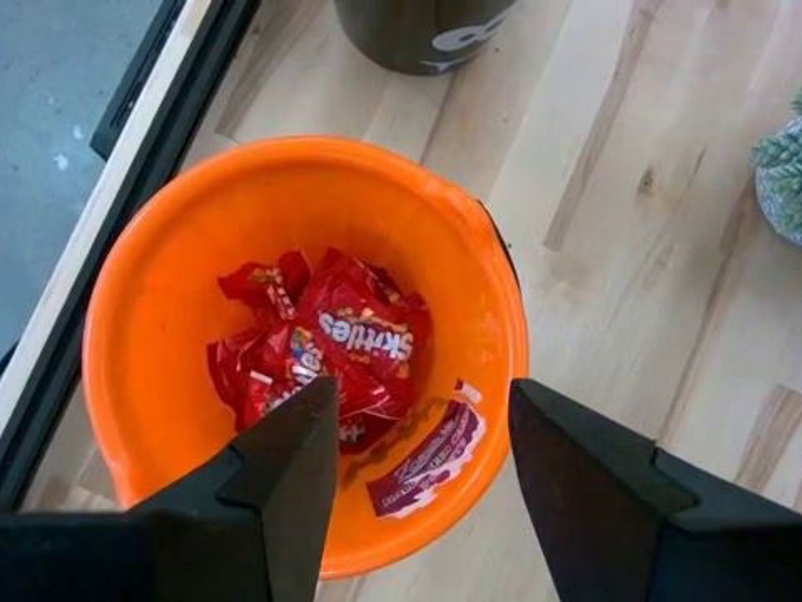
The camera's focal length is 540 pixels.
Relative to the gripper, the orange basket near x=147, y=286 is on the left.
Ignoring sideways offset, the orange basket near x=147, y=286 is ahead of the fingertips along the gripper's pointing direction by 11.0cm.
